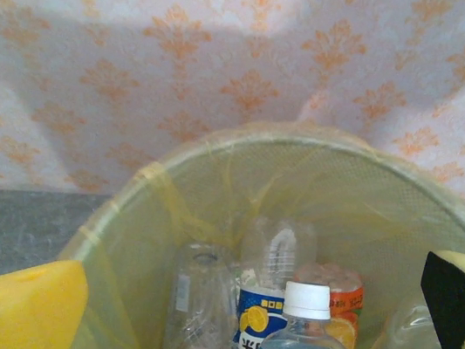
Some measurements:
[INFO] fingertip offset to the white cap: right by 0.035 m / down by 0.118 m / forward by 0.087 m
